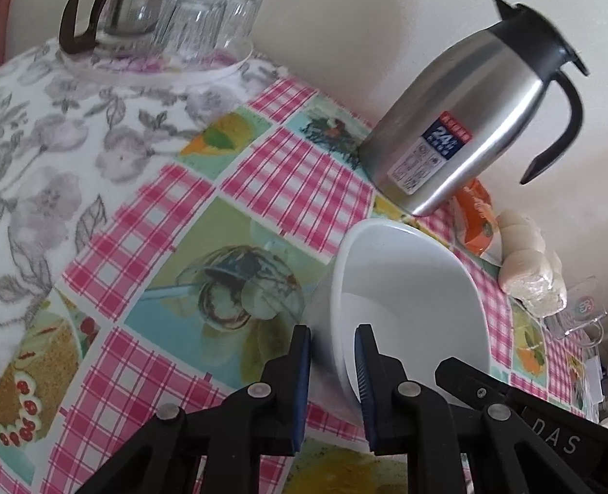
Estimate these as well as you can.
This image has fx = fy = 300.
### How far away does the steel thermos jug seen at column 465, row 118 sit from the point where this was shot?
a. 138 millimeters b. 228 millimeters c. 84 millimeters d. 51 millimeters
b. 228 millimeters

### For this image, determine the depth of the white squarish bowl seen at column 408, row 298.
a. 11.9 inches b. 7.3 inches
b. 7.3 inches

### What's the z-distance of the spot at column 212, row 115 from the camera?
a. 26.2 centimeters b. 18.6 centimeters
a. 26.2 centimeters

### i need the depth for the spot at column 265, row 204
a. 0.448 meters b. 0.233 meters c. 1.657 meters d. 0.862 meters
b. 0.233 meters

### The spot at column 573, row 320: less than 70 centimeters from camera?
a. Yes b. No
a. Yes

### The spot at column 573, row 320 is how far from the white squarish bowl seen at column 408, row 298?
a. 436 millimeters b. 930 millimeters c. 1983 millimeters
a. 436 millimeters

